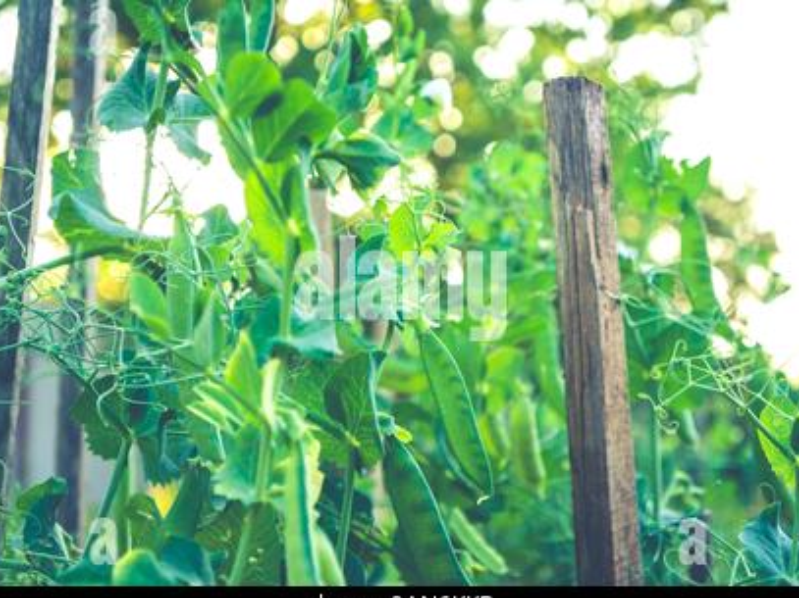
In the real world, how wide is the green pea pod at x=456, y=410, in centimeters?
1.7 cm

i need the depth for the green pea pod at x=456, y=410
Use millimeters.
847 mm

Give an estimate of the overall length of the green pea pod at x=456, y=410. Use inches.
3.6 in

